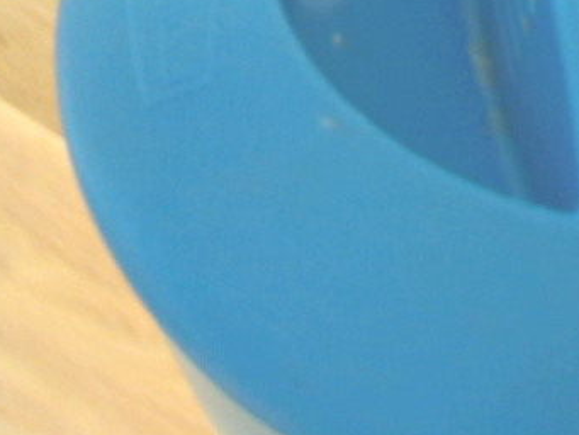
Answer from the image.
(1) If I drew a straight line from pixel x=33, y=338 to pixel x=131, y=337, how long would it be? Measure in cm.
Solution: 4.5
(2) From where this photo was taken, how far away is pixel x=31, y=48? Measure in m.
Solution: 0.516
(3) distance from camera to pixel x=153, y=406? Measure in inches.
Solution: 17.7
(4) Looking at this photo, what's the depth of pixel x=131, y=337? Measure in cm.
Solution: 46.1
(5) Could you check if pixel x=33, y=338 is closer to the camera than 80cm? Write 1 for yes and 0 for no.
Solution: 1
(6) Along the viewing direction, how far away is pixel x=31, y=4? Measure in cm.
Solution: 52.4
